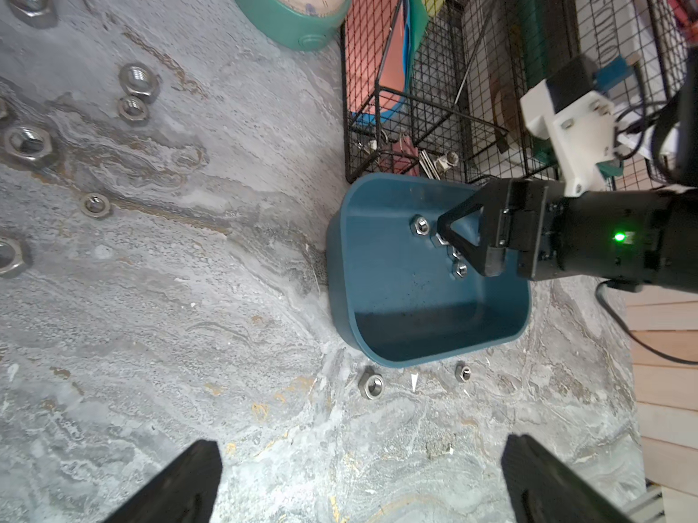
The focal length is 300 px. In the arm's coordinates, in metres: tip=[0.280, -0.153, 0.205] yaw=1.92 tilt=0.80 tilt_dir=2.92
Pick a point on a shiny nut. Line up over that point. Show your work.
Shiny nut: at (26, 141)
Spot straight below the gripper: (254, 376)
Error right in the image ≈ -0.161 m
Error up in the image ≈ 0.158 m
Image right, in the arm's axes = (cos(yaw), sin(yaw)) = (cos(1.92), sin(1.92)) = (-0.342, 0.940)
Image up, in the arm's axes = (-sin(yaw), cos(yaw)) = (-0.940, -0.342)
Move = error right · image right + error up · image up = -0.161 · (-0.342, 0.940) + 0.158 · (-0.940, -0.342) = (-0.093, -0.205) m
Goal = tip + move = (0.280, -0.153) + (-0.093, -0.205) = (0.187, -0.358) m
Distance to move = √((-0.093)² + (-0.205)²) = 0.225 m
Lined up before moving (within 0.02 m)? 0.225 ≥ 0.02, so no
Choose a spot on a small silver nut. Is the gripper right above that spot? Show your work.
Small silver nut: at (140, 83)
Spot straight below the gripper: (254, 376)
Error right in the image ≈ -0.101 m
Error up in the image ≈ 0.221 m
Image right, in the arm's axes = (cos(yaw), sin(yaw)) = (cos(1.92), sin(1.92)) = (-0.342, 0.940)
Image up, in the arm's axes = (-sin(yaw), cos(yaw)) = (-0.940, -0.342)
Move = error right · image right + error up · image up = -0.101 · (-0.342, 0.940) + 0.221 · (-0.940, -0.342) = (-0.173, -0.171) m
Goal = tip + move = (0.280, -0.153) + (-0.173, -0.171) = (0.107, -0.324) m
Distance to move = √((-0.173)² + (-0.171)²) = 0.243 m
Lined up (within 0.02 m)? 0.243 ≥ 0.02, so no
